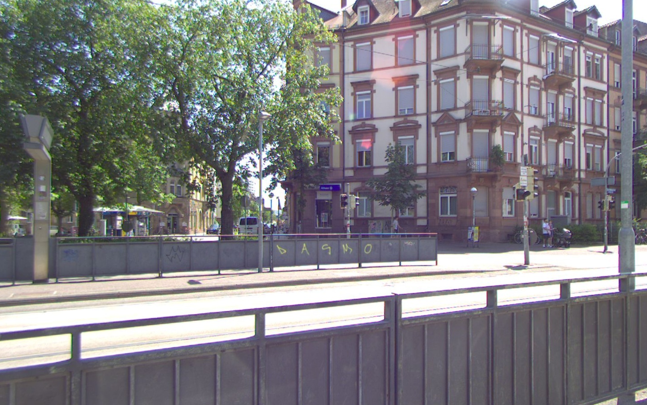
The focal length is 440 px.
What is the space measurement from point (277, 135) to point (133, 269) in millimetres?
10867

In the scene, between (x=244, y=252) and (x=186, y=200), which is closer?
(x=244, y=252)

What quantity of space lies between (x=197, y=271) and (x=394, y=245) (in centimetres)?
609

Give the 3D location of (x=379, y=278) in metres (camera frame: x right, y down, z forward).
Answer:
(1.44, 1.85, 11.12)

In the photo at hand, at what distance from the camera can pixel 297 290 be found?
921cm

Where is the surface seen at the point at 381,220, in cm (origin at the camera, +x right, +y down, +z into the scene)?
(435, 130, 3286)

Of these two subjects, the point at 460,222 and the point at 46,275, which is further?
the point at 460,222

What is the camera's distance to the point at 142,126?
2031 cm

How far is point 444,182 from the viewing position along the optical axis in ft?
102

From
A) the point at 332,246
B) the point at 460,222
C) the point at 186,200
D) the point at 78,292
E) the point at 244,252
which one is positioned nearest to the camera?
the point at 78,292

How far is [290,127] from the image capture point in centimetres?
1781

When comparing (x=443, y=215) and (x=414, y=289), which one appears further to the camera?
(x=443, y=215)

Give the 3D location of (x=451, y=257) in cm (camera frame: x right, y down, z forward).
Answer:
(497, 204, 1685)

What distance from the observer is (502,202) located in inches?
1220

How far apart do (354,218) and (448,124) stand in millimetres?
9643

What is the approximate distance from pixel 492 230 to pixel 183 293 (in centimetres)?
2545

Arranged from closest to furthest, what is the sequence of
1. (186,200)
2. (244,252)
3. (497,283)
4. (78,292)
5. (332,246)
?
(78,292), (497,283), (244,252), (332,246), (186,200)

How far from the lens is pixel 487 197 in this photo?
3012cm

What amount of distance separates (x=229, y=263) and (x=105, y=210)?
130 feet

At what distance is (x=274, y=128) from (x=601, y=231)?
67.7 ft

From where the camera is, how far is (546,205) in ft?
109

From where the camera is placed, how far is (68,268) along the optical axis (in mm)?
10078

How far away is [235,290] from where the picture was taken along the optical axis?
9.22 m
